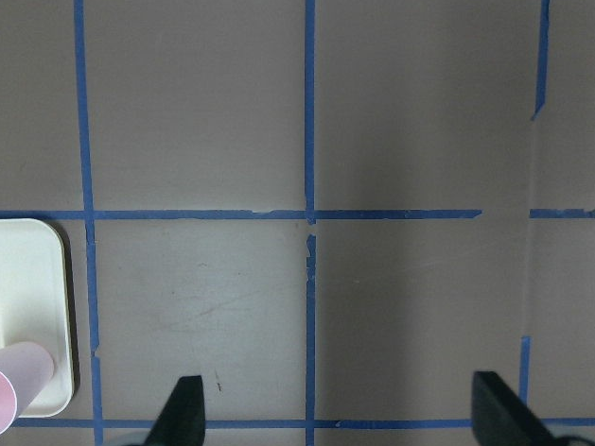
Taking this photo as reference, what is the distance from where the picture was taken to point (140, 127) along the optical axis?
1.533 ft

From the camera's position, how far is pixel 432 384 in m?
0.492

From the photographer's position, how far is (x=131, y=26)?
1.500ft

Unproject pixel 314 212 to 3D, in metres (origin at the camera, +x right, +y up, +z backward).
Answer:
(0.018, 0.012, -0.475)

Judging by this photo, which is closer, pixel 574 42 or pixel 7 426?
pixel 7 426

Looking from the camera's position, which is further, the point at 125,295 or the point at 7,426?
the point at 125,295

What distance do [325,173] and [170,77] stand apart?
192 mm

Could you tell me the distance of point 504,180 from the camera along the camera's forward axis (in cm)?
47.0

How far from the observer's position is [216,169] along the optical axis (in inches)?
18.54

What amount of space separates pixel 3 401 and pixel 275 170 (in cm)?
34.2

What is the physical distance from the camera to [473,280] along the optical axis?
48.0 centimetres

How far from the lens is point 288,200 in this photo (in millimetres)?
474

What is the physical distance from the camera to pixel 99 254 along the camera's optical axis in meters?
0.481

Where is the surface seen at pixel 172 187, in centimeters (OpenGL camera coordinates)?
(-13.4, 3.8, -47.3)

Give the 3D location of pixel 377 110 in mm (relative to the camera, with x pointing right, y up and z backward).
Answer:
(85, 119, -463)

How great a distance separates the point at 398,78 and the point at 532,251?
0.237m

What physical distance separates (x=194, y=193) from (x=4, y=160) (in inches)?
8.12

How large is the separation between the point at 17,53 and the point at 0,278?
24.1 centimetres

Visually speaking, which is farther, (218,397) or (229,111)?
(218,397)

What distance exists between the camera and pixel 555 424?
496 millimetres

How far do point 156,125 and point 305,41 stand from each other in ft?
0.588
